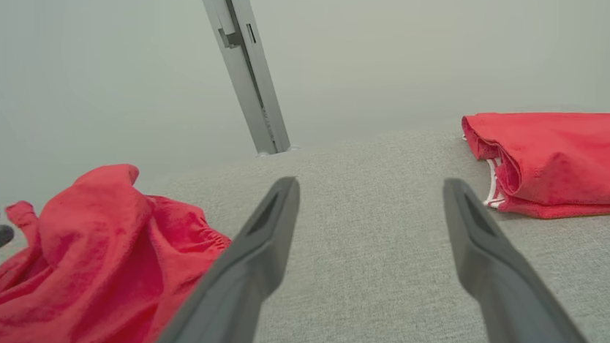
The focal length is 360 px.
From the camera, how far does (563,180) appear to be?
0.832 ft

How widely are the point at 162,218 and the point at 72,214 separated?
0.057 m

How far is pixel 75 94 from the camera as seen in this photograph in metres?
0.771

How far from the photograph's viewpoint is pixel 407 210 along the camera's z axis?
308mm

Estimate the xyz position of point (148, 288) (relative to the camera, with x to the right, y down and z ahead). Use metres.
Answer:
(-0.102, 0.077, 0.257)

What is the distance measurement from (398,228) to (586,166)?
0.156 meters

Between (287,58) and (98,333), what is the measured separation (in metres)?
0.579

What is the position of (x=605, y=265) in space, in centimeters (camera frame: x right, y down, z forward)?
(20.0, 6.4, 21.6)

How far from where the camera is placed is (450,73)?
27.65 inches

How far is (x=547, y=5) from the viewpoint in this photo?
0.628m

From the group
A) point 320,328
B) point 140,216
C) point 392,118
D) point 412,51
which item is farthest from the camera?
point 392,118

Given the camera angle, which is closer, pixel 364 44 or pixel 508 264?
pixel 508 264

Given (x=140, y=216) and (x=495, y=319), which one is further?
(x=140, y=216)

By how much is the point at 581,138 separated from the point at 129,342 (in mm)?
385

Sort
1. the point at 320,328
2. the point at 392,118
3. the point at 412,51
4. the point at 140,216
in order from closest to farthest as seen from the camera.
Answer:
the point at 320,328 < the point at 140,216 < the point at 412,51 < the point at 392,118

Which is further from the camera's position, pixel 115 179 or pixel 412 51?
pixel 412 51

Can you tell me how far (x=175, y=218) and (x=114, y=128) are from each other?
0.601 meters

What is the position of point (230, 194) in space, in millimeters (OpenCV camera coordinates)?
(-79, 24, 407)

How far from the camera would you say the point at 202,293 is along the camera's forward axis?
2.94 inches

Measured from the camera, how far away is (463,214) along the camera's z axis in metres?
0.088

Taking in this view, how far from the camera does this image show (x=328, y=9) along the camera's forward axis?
0.659 m

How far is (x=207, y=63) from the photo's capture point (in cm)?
72.6

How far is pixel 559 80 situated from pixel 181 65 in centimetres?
78.2
